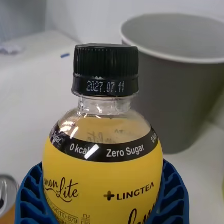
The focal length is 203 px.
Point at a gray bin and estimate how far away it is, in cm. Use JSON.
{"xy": [184, 79], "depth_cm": 28.3}
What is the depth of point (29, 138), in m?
0.467
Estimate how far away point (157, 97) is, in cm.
32.7
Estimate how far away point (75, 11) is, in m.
0.742
